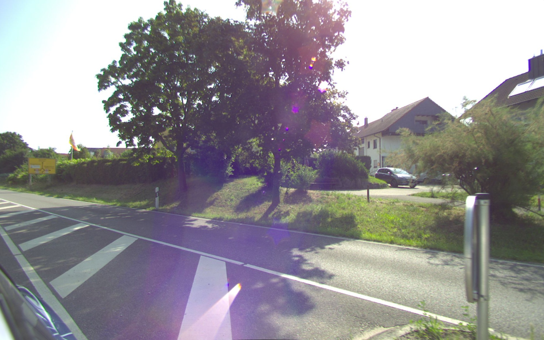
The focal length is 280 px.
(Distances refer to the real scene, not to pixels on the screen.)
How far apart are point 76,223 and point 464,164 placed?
37.3 ft

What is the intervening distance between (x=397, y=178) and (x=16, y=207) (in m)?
23.7

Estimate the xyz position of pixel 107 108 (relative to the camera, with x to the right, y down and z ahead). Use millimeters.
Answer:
(-8743, -3214, 15439)

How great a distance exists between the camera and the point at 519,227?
6926 mm

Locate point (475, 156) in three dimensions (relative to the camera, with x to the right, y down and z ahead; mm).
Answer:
(5641, -325, 7681)

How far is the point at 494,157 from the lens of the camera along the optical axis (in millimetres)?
7354

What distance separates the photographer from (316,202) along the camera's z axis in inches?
466

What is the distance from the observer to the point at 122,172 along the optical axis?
22.8m

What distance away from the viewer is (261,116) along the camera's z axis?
1280 centimetres

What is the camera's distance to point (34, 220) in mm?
9603

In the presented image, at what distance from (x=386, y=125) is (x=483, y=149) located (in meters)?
33.7

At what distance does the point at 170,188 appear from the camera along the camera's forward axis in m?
18.2

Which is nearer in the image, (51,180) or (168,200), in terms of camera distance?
(168,200)

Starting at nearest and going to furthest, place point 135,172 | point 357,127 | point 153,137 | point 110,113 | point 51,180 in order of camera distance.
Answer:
1. point 357,127
2. point 153,137
3. point 110,113
4. point 135,172
5. point 51,180

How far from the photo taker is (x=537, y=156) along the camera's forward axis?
270 inches

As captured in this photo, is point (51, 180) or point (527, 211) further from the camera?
point (51, 180)

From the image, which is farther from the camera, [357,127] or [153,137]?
[153,137]

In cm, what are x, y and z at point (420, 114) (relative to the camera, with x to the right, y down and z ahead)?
(2056, -716, 3806)

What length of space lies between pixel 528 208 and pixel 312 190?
7.99 metres

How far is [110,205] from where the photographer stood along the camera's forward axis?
53.6ft

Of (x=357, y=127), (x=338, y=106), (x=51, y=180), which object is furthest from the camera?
(x=51, y=180)

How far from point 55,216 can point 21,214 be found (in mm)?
2022

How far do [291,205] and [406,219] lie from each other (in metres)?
4.63
